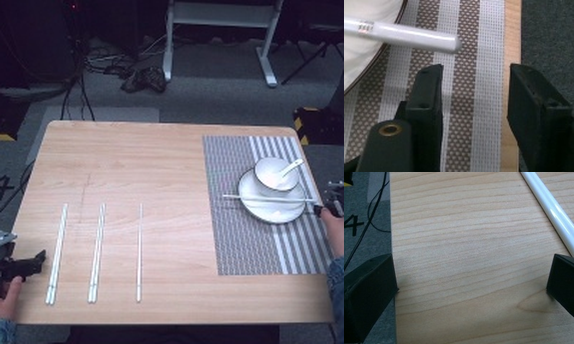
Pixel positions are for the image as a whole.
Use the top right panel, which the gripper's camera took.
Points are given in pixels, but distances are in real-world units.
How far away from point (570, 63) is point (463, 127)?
804 mm

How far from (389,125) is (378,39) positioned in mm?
41

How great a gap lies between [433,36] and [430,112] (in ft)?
0.118

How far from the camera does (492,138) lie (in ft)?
0.424

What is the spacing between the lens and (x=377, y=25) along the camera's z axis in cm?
9.4

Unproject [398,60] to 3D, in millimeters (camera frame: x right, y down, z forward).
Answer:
(-31, -13, 133)

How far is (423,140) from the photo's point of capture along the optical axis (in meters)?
0.072

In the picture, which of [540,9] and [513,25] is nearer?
[513,25]

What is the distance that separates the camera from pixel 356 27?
0.094 m

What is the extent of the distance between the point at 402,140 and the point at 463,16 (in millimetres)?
97

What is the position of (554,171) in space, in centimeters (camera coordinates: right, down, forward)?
(2.7, 2.4, 7.6)

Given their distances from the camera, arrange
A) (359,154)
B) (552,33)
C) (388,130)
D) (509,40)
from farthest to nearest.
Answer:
(552,33), (509,40), (359,154), (388,130)

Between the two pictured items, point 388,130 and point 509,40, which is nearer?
point 388,130

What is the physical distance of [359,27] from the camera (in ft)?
0.308

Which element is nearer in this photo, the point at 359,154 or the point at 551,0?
the point at 359,154

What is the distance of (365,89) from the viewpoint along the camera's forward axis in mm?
127

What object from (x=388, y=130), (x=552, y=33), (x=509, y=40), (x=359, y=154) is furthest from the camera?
(x=552, y=33)

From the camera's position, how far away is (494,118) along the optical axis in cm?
13.2

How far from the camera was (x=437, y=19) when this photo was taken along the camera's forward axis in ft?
0.463

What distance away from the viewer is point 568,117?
0.231 ft

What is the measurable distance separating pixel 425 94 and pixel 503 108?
2.58 inches

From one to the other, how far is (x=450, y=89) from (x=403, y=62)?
0.028 metres

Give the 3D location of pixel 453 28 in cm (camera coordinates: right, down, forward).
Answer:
(-0.3, -3.2, 14.1)
